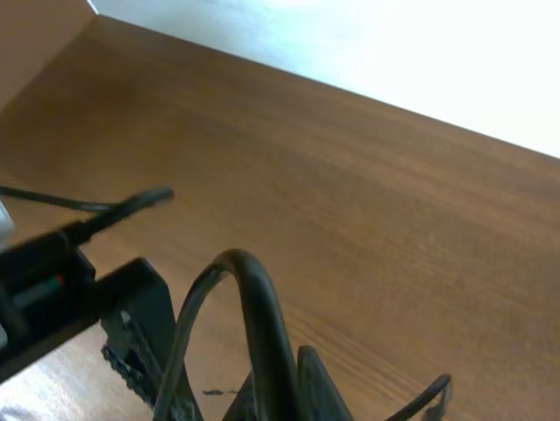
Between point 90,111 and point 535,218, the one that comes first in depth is point 535,218.
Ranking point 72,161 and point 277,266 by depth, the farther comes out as point 72,161.
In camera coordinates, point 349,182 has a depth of sixty-six centimetres.
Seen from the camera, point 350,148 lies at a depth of sixty-nine centimetres.
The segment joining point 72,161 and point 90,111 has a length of twelve centimetres.
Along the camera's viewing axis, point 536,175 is sixty-one centimetres out.
